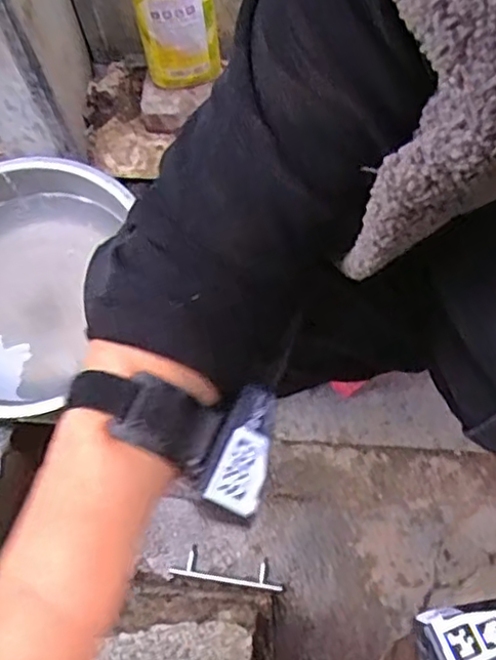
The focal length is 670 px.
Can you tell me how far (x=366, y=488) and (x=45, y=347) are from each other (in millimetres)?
471

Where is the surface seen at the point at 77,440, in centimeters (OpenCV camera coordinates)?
(-8.3, 5.3, 32.5)

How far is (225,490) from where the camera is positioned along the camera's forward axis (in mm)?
327

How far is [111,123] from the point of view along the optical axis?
3.395ft

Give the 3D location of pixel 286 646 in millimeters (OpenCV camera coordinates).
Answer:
(46, 379, 813)

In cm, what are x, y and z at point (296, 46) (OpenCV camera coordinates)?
(1.9, -11.1, 25.7)

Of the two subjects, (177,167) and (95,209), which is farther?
(95,209)

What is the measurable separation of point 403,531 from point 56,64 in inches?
29.96

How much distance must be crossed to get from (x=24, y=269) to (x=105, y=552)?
0.68m

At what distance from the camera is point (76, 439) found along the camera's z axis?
0.33m

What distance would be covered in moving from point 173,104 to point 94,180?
0.18 metres

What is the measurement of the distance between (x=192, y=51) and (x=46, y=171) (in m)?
0.27

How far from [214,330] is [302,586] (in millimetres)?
583

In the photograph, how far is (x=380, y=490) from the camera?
2.869 feet

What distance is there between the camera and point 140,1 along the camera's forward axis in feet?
2.85

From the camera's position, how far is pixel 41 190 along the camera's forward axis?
94.0 cm

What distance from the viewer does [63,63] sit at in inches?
35.25

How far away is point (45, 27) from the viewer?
0.82 metres

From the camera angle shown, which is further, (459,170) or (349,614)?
(349,614)

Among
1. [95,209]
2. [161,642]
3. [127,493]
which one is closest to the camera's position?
[127,493]

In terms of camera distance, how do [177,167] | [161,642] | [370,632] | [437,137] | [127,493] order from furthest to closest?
[370,632] > [161,642] > [177,167] > [127,493] > [437,137]

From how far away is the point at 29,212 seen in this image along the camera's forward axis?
3.093 feet

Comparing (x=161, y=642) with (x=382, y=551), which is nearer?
(x=161, y=642)
